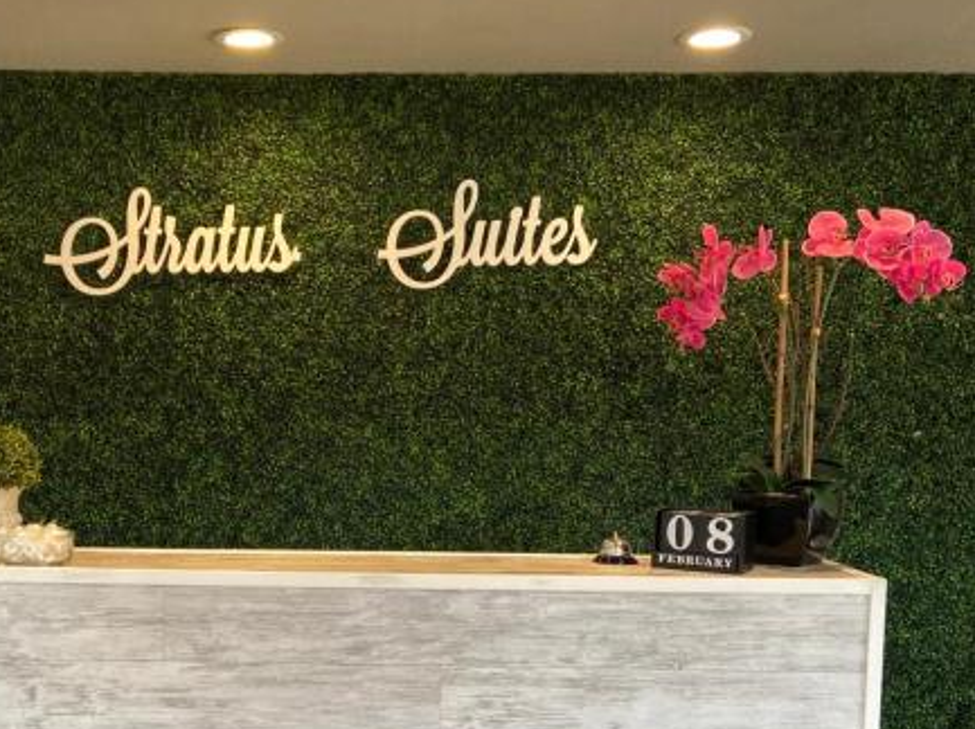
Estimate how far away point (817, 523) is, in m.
2.42
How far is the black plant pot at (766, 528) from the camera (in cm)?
236.1
